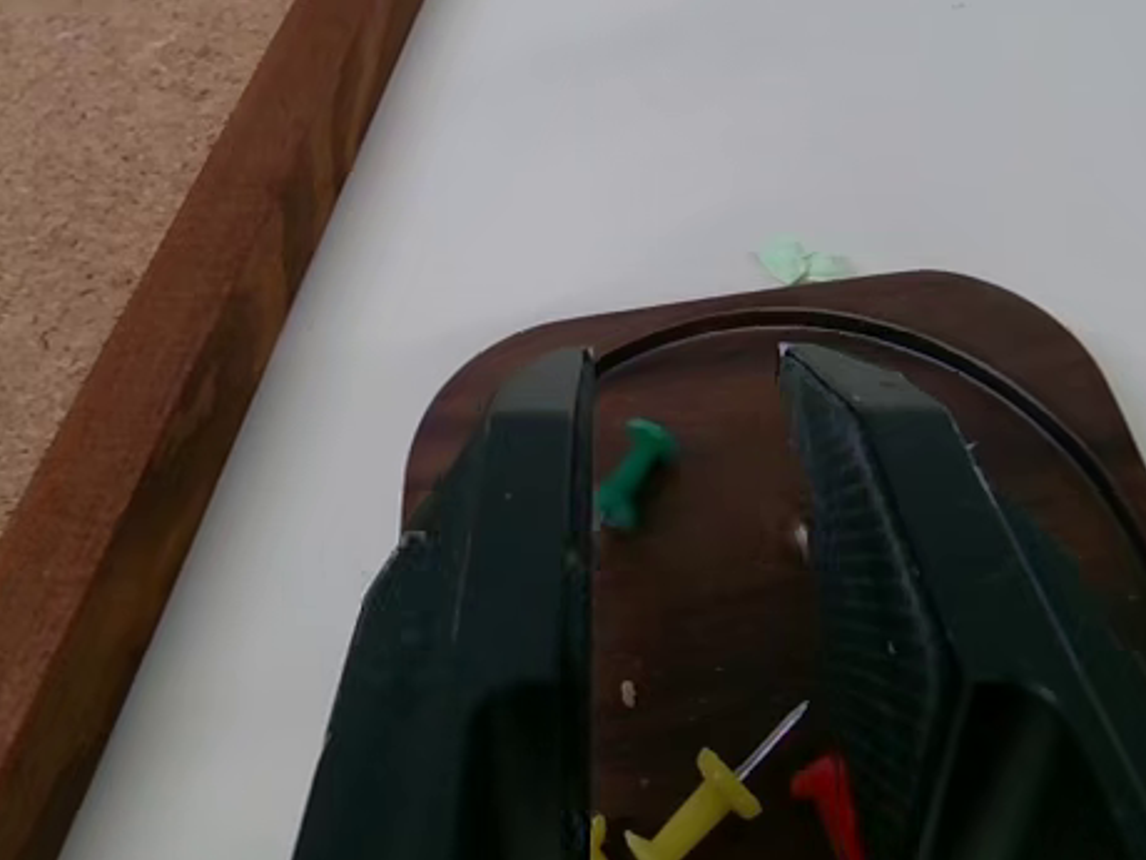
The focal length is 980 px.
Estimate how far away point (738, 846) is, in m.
0.102
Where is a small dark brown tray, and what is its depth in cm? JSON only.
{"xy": [1050, 367], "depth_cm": 12.8}
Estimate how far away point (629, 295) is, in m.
0.159
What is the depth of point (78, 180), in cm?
17.9
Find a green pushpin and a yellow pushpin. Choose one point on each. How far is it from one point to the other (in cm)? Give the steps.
Green pushpin: pixel (634, 472), depth ≈ 12.7 cm
Yellow pushpin: pixel (708, 813), depth ≈ 10.4 cm
Difference across the image ≈ 3.3 cm
Depth difference = 12.7 − 10.4 = 2.3 cm
Distance = √(difference across the image² + depth difference²) = √(3.3² + 2.3²) = 4.0 cm
